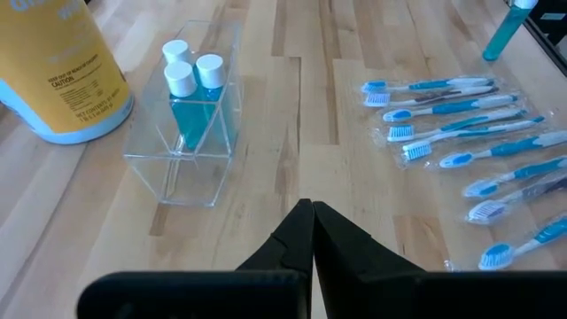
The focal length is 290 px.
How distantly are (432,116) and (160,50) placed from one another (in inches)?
14.72

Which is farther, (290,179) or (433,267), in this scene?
(290,179)

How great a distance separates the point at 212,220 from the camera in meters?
0.26

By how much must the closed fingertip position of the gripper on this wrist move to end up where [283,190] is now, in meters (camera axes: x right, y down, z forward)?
(-0.013, 0.008, 0.171)

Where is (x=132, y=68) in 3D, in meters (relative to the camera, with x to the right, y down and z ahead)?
(-0.205, -0.125, 0.380)

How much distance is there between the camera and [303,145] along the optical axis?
313mm

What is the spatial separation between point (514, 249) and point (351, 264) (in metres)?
0.27

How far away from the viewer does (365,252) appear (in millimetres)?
66

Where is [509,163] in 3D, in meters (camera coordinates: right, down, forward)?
(0.240, 0.001, 0.304)

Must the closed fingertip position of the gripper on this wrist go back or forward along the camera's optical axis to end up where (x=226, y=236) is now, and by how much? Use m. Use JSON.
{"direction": "forward", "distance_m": 0.143}

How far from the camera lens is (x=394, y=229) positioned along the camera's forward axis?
260 millimetres

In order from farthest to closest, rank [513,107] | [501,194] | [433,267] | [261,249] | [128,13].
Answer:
[128,13] → [513,107] → [501,194] → [433,267] → [261,249]

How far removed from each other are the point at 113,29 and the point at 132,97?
17.9 centimetres

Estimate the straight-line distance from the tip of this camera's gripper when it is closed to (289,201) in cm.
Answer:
16.5

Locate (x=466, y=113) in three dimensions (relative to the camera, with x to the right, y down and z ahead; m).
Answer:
(0.216, -0.058, 0.341)

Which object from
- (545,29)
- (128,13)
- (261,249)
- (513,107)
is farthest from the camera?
(545,29)

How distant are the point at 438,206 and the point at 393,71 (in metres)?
0.20

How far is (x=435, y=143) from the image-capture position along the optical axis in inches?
12.34

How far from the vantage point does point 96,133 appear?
0.30m

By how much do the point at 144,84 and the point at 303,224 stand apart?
0.35m

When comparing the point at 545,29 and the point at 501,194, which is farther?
the point at 545,29

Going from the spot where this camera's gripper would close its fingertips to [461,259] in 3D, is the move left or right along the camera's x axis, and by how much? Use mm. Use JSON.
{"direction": "right", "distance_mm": 141}

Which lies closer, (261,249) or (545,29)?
(261,249)

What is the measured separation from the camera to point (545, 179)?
0.950ft

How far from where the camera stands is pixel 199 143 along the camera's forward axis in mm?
288

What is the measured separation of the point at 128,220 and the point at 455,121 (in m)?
0.36

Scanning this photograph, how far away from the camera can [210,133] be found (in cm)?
28.1
